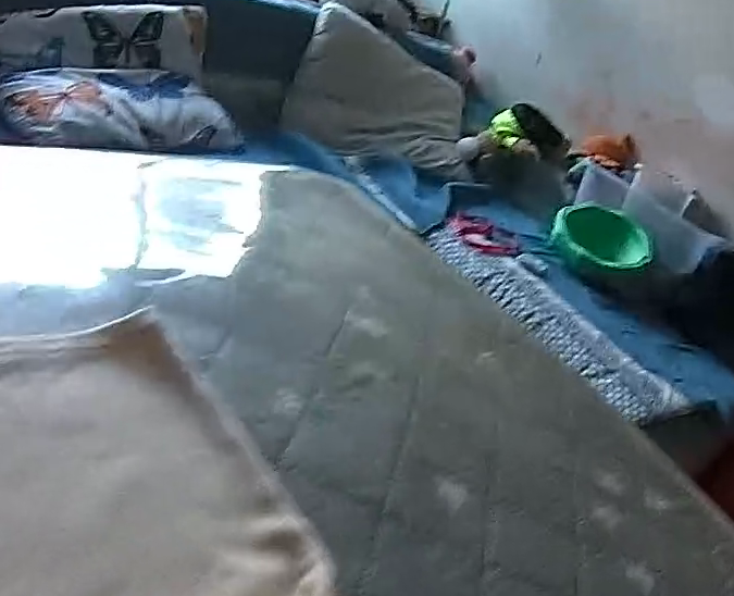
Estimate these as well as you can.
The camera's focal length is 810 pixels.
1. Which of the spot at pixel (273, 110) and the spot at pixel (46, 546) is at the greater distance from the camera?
Of the spot at pixel (273, 110) and the spot at pixel (46, 546), the more remote from the camera is the spot at pixel (273, 110).
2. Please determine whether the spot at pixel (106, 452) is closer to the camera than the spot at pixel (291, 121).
Yep
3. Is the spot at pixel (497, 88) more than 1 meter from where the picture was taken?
Yep
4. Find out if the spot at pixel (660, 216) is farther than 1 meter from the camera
Yep
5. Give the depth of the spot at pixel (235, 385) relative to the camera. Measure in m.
The spot at pixel (235, 385) has a depth from the camera of 0.42 meters.
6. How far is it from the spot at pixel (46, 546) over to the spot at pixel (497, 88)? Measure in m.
Taking depth into account, the spot at pixel (46, 546) and the spot at pixel (497, 88) are 2.78 meters apart.
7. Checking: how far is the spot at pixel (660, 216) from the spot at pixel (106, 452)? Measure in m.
The spot at pixel (660, 216) and the spot at pixel (106, 452) sit about 2.00 meters from each other.
